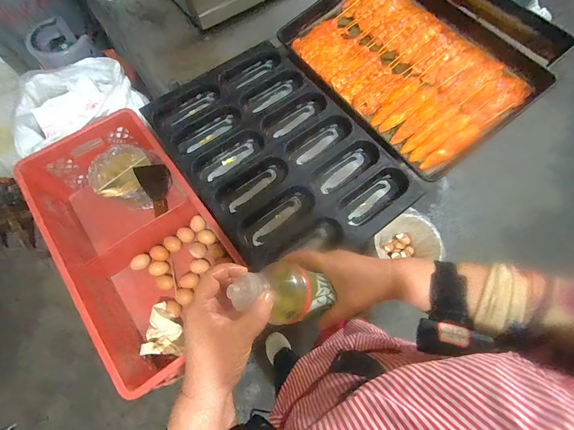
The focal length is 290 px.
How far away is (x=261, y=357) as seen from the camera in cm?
116.7

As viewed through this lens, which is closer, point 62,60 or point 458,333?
point 458,333

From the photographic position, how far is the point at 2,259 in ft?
4.291

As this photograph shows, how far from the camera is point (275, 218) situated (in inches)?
25.73

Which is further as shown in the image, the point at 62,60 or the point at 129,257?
the point at 62,60

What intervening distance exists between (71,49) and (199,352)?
3.831ft

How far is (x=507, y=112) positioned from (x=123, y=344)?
1.043m

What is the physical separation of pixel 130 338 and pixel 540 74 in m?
1.150

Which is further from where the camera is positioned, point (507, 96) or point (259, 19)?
point (259, 19)

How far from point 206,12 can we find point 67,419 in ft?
5.180

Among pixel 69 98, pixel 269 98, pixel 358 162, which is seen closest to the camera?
pixel 358 162

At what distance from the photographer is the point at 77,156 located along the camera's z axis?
0.830 m

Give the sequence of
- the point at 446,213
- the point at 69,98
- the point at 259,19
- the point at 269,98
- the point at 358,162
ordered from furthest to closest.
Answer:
the point at 446,213, the point at 259,19, the point at 69,98, the point at 269,98, the point at 358,162

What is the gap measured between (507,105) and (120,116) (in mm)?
1017

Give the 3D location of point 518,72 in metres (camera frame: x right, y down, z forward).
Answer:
(0.574, -0.354, 0.713)

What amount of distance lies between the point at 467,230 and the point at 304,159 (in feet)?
3.734

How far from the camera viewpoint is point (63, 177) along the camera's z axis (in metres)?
0.859

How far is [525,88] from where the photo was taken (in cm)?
70.7

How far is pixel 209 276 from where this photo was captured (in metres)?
0.288

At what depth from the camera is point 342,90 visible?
780 mm

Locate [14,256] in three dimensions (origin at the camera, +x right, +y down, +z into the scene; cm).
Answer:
(-125.8, 19.3, 131.9)

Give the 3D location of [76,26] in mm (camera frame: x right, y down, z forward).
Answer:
(-878, -785, 1193)

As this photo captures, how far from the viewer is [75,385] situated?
46.55 inches
